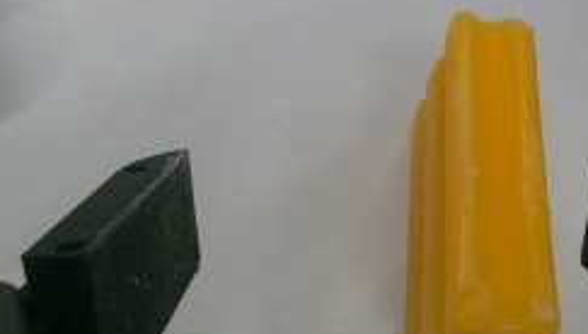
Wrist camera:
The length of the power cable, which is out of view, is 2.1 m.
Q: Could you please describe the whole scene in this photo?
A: A yellow-orange object with ridged sides stands on the right, against a plain pale grey background. A dark gripper finger reaches in from the lower left, and a small piece of something dark shows at the right edge.
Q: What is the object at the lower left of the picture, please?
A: A dark gripper finger
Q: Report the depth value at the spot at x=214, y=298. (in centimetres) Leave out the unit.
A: 20.1
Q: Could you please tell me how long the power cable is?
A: The power cable is 2.1 m long.
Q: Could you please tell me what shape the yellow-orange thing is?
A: It is a long, roughly rectangular shape with ridged, stepped sides.
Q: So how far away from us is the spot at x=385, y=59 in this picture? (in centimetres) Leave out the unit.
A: 24.9
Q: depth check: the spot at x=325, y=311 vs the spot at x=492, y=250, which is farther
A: spot at x=325, y=311
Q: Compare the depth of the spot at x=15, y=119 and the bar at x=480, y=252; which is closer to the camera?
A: bar at x=480, y=252
